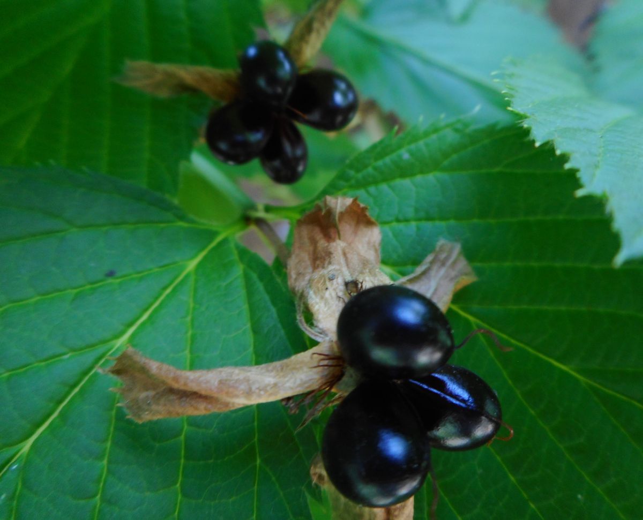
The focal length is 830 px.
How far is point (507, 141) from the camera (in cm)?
7.6
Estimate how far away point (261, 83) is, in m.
0.08
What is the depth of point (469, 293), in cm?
7.2
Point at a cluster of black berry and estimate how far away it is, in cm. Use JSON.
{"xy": [401, 397], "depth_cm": 5.6}
